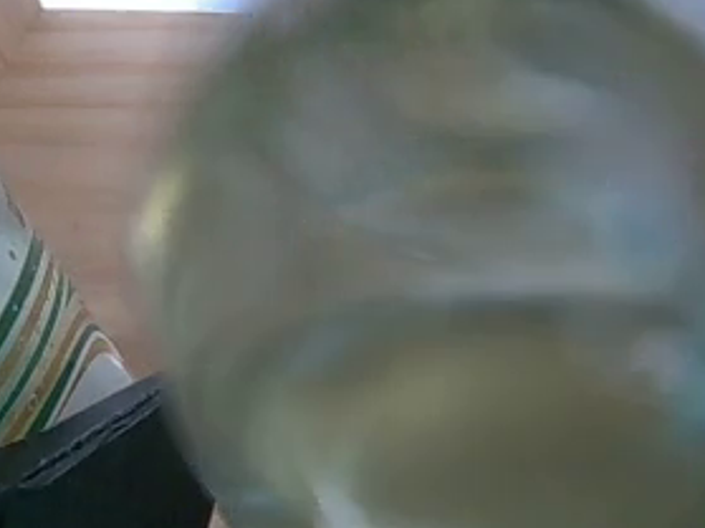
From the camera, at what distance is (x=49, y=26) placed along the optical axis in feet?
0.952

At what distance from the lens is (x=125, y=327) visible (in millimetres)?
223

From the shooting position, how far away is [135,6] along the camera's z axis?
0.291 meters

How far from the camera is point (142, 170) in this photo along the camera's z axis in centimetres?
25.0

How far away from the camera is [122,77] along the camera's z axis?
0.892 feet

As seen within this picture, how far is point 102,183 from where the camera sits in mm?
250

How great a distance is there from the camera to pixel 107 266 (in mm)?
234

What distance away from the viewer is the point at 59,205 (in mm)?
247
